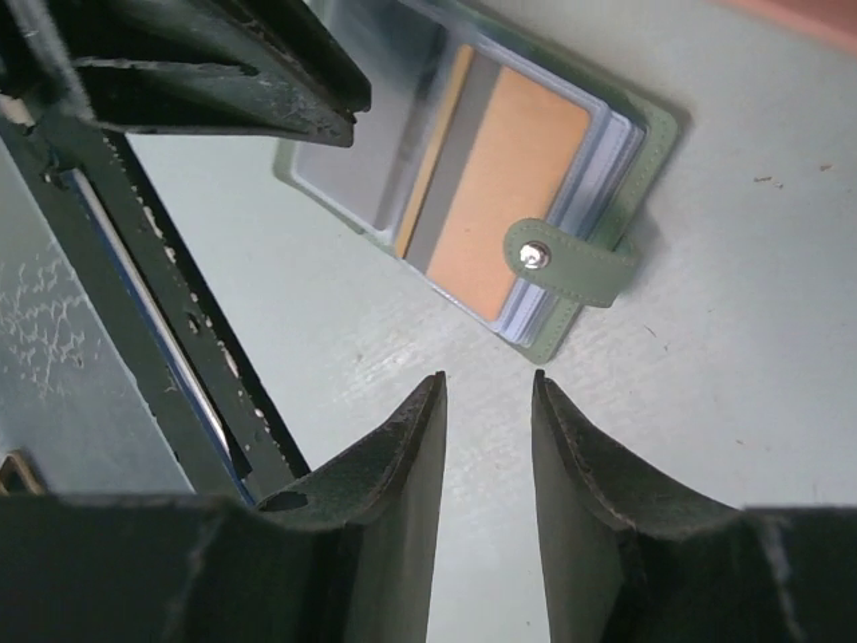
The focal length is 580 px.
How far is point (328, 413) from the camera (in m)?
0.315
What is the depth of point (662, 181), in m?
0.187
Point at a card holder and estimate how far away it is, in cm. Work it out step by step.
Position in the image: (490, 180)
Edge pixels: (407, 261), (531, 39)
Apparent span = √((531 - 407)² + (261 - 39)²) = 254 px
Real span ≈ 9.5 cm
Depth = focal length × real span / apparent span = 580 × 9.5 / 254 = 21.7 cm
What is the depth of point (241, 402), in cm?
35.4
